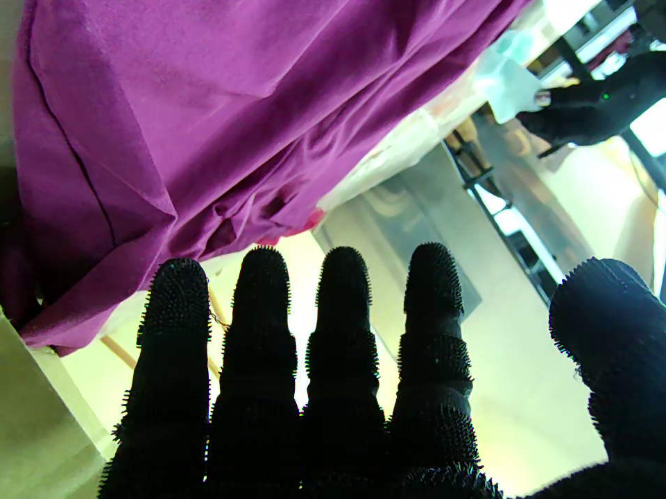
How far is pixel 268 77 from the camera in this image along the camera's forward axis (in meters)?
0.186

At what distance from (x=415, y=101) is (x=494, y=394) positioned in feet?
2.548

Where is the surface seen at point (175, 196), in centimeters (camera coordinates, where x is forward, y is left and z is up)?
(24.1, 9.9, 3.3)

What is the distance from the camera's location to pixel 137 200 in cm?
13.6

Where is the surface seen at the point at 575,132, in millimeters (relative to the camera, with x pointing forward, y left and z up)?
(439, -284, 137)

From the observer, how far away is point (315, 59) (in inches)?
8.23

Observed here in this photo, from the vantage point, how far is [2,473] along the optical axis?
0.349 feet

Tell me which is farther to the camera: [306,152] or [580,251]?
[580,251]

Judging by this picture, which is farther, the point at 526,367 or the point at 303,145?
the point at 526,367

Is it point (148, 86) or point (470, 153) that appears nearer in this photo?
point (148, 86)

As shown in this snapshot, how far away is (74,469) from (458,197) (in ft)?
3.452

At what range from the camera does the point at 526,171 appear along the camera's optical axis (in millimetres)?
1628

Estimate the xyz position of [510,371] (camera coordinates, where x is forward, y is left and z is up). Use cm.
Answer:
(94.1, -44.6, -30.8)

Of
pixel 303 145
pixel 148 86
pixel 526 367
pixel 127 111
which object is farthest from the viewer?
pixel 526 367

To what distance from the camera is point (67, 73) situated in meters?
0.095

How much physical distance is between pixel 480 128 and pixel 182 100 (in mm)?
1615

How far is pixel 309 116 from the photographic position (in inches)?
8.94

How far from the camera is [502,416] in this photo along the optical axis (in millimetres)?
875

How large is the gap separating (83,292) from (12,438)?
5.1 centimetres

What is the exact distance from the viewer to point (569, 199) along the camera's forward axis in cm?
172.5

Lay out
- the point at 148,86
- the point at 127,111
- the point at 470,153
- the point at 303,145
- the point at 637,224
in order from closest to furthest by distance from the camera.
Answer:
the point at 127,111
the point at 148,86
the point at 303,145
the point at 470,153
the point at 637,224

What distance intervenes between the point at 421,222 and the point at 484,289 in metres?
0.252

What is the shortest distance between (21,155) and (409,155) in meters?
0.739
